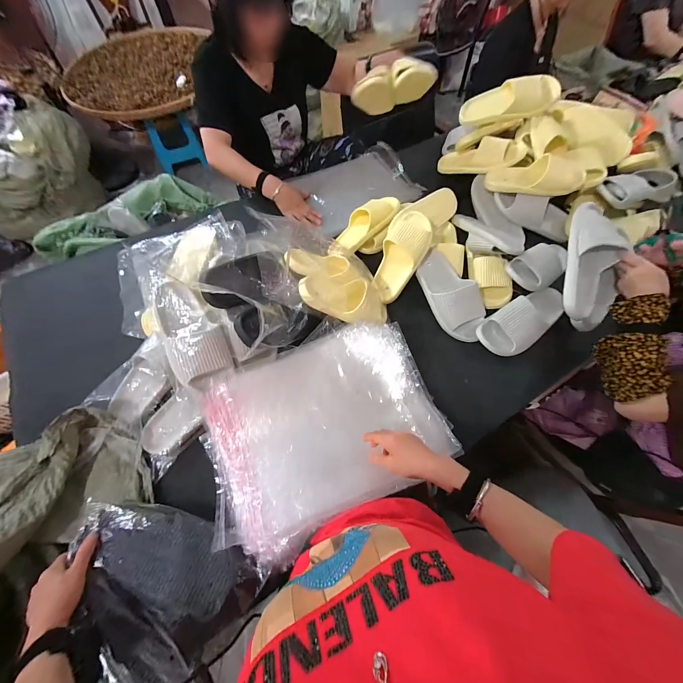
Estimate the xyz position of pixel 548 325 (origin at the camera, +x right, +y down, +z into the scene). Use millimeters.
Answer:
(510, -39, 709)

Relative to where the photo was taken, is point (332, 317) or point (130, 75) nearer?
point (332, 317)

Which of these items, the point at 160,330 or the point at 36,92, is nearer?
the point at 160,330

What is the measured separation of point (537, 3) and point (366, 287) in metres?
1.672

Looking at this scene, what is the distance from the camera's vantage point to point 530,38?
1338 millimetres

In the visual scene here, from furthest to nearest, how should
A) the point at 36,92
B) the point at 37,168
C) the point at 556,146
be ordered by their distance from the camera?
the point at 36,92 → the point at 37,168 → the point at 556,146

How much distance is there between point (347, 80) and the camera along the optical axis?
1049 millimetres

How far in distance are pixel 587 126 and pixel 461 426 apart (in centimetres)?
102.0

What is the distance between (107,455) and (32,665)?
31.1 cm

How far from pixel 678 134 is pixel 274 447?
6.381 ft

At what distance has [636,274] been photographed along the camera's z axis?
0.625 meters

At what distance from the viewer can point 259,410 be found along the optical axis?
580 millimetres

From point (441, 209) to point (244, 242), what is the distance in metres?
0.571

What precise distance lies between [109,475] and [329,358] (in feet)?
1.632

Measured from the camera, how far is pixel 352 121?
4.162 feet

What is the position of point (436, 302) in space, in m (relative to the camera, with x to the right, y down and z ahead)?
(0.239, -0.098, 0.726)

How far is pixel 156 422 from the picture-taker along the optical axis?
60.4cm

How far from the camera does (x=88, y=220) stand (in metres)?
1.045

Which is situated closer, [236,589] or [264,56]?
[236,589]

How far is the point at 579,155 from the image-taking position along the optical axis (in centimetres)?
84.8

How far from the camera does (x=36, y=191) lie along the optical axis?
1.484 metres

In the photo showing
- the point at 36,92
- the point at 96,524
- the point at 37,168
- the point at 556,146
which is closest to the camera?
the point at 96,524

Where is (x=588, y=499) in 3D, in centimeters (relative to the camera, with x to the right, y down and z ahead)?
(72.9, 46.5, 84.8)
